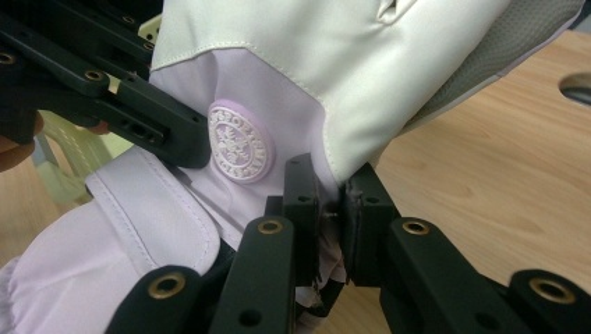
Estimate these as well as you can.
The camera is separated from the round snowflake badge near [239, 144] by 10.1 cm.
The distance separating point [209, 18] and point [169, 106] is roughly 2.9 cm.
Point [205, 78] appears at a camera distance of 9.7 cm.
